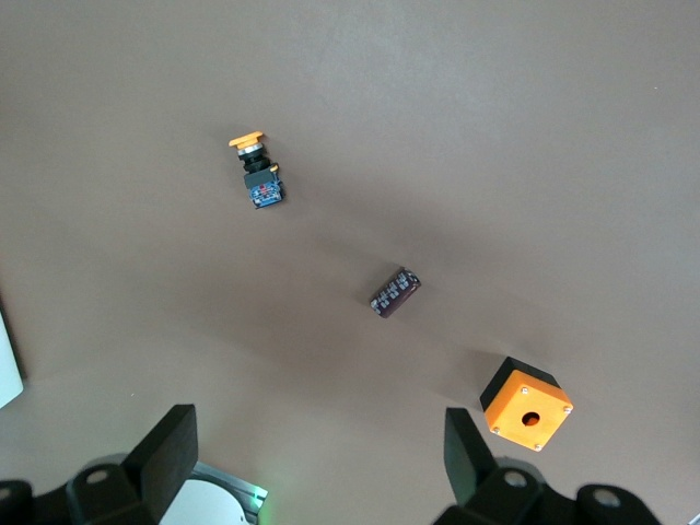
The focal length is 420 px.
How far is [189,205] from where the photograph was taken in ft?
1.690

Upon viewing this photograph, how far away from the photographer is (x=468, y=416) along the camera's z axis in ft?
0.462

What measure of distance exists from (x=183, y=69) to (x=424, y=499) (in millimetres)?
673

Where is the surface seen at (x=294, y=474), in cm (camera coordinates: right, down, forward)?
(-8.9, 32.2, 64.5)

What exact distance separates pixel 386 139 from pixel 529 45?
17.5 centimetres

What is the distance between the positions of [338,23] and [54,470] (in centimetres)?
78.3

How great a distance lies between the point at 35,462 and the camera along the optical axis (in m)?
0.670

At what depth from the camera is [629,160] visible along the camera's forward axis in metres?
0.466

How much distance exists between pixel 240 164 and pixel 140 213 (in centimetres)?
14.5

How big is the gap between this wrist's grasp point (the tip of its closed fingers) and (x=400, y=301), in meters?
0.354

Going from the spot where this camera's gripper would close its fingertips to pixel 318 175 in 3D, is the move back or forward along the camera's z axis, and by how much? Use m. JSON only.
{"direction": "forward", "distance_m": 0.329}

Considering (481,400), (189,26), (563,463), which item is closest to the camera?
(189,26)

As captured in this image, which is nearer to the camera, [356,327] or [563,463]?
[356,327]

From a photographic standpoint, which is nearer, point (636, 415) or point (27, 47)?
point (27, 47)

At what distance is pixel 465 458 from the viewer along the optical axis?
4.75 inches

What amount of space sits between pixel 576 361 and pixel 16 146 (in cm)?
75.0

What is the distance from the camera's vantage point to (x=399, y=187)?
49.2 cm

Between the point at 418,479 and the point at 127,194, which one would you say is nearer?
the point at 127,194

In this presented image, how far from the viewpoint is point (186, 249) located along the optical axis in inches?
21.05

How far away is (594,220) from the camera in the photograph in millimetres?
490

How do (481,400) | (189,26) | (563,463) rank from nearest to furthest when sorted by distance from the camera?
1. (189,26)
2. (481,400)
3. (563,463)

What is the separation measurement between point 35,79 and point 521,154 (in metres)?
0.557

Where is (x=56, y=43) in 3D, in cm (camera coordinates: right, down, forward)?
(-32.8, -24.5, 46.4)

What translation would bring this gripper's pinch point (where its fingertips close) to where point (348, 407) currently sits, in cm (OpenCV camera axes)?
(0.5, 14.3, 43.4)

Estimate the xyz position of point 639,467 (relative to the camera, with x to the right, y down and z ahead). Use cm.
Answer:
(41.0, 29.1, 60.0)

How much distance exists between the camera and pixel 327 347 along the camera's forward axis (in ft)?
1.863

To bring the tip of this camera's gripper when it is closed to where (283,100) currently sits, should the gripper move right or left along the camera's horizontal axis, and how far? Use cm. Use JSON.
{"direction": "left", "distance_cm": 6.6}
